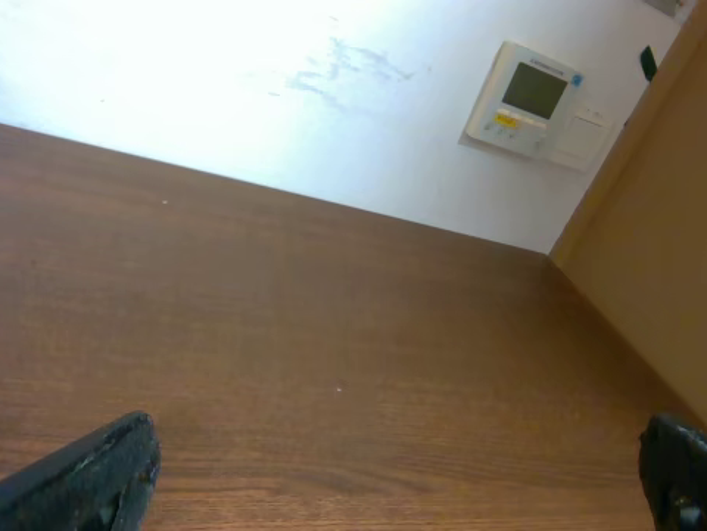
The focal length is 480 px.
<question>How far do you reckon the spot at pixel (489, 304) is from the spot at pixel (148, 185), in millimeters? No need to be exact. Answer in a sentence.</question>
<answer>It's about 402 millimetres.</answer>
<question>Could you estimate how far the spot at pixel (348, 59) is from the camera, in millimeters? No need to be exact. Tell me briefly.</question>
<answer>Approximately 557 millimetres.</answer>
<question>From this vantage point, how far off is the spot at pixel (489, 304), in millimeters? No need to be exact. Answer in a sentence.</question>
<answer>I'd say 558 millimetres.</answer>
